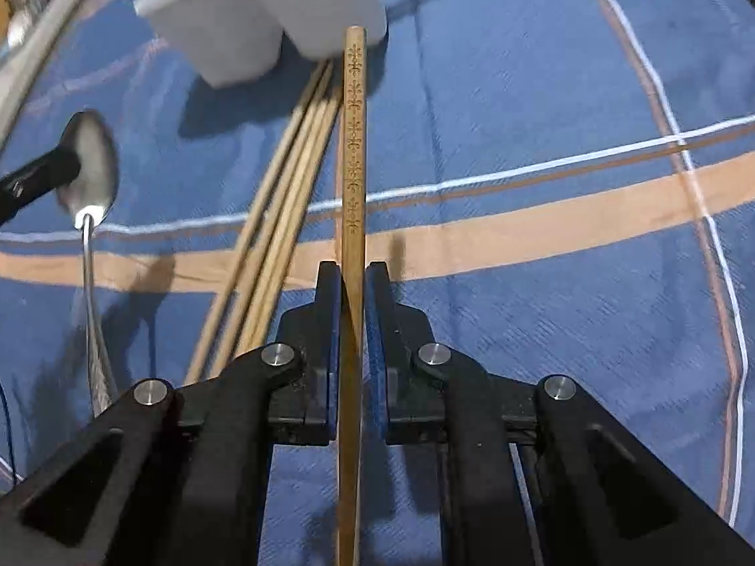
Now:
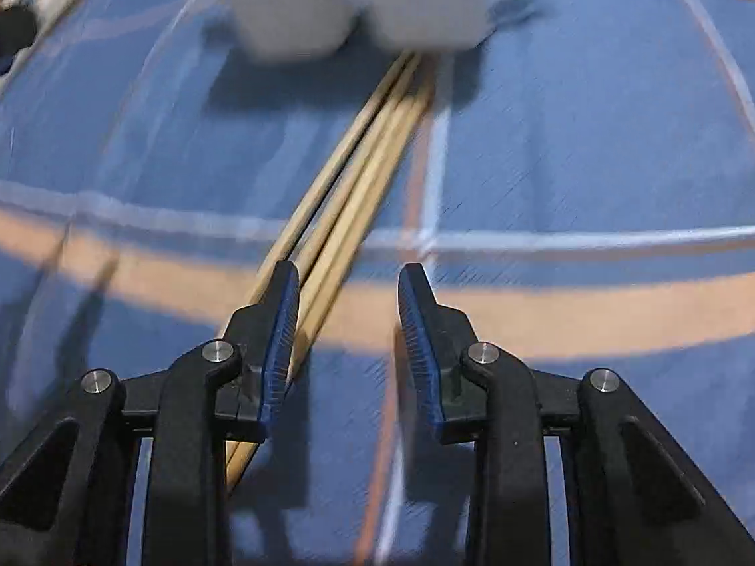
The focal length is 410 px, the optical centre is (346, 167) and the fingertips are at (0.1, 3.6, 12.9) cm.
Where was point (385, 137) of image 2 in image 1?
[312, 131]
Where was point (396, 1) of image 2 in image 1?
[305, 23]
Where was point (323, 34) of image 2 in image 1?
[259, 58]
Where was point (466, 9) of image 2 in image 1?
[361, 20]
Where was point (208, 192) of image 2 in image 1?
[190, 201]
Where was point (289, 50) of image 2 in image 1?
[235, 78]
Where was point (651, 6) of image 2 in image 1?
out of view
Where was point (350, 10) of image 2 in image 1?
[276, 35]
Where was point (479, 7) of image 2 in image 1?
[375, 13]
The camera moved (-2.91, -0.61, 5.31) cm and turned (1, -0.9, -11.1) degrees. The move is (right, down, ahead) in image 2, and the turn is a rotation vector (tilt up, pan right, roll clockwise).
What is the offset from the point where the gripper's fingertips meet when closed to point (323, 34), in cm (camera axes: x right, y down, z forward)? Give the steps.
Match in image 1: (259, 58)
Lens distortion: too large to triangulate
Depth by eye ≈ 22.2 cm
Right of the camera ≈ -1.2 cm
Down from the camera ≈ -7.5 cm
Offset = (right, down, depth) − fingertips = (-1.2, -7.5, 22.2) − (0.1, 3.6, 12.9) = (-1.3, -11.1, 9.3) cm
Between the fingers? no
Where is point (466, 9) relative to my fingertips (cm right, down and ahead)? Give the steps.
Match in image 1: (361, 20)
Lens distortion: too large to triangulate
Depth by eye ≈ 18.7 cm
Right of the camera ≈ 6.0 cm
Down from the camera ≈ -7.9 cm
Offset = (right, down, depth) − fingertips = (6.0, -7.9, 18.7) − (0.1, 3.6, 12.9) = (5.9, -11.5, 5.8) cm
Between the fingers? no
